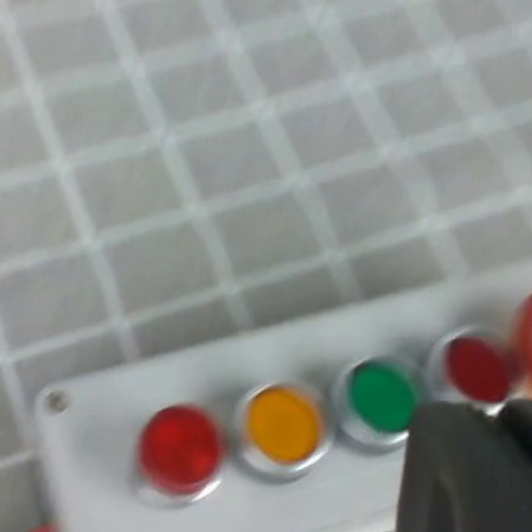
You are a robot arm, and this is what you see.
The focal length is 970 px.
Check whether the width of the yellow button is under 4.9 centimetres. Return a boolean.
True

